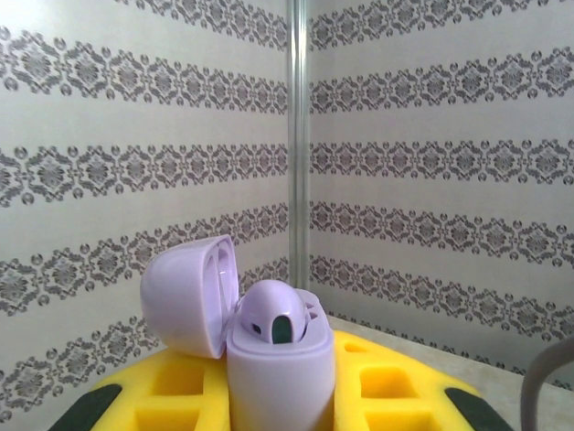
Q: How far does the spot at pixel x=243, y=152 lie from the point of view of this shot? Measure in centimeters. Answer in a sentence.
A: The camera is separated from the spot at pixel x=243, y=152 by 72.7 cm.
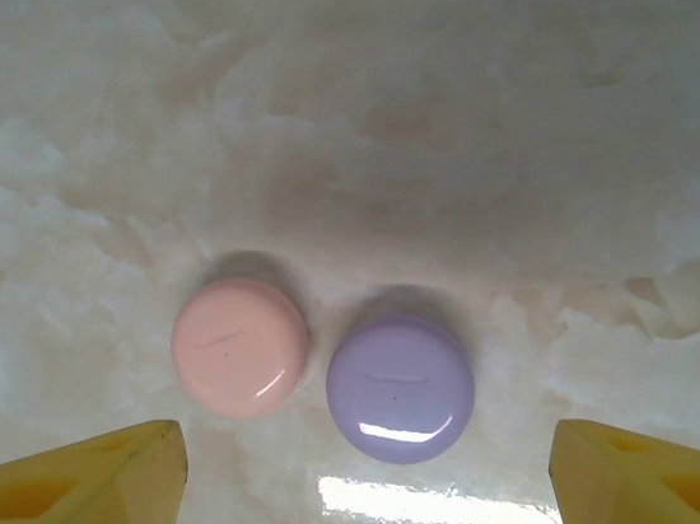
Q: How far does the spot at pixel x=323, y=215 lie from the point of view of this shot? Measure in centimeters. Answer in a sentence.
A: The camera is separated from the spot at pixel x=323, y=215 by 18.3 cm.
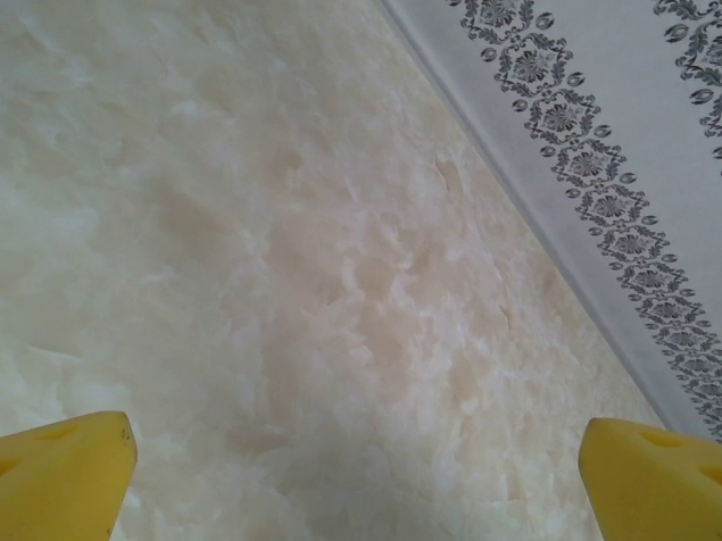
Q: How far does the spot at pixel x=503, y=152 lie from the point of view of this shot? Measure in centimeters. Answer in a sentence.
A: The camera is separated from the spot at pixel x=503, y=152 by 49.5 cm.
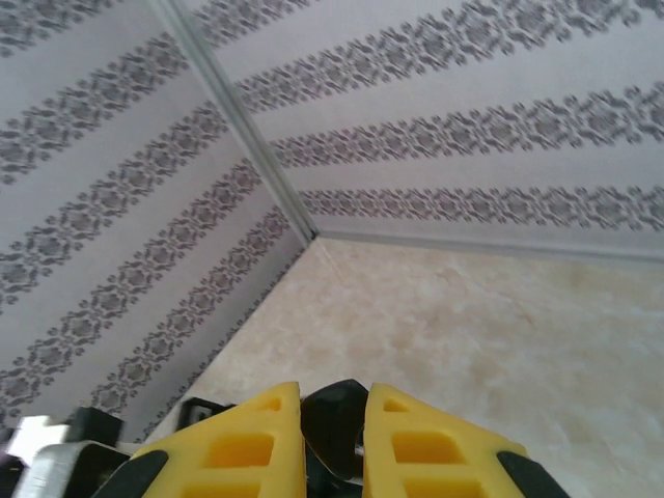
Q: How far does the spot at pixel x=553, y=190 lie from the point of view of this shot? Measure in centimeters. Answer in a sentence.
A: The camera is separated from the spot at pixel x=553, y=190 by 57.6 cm.
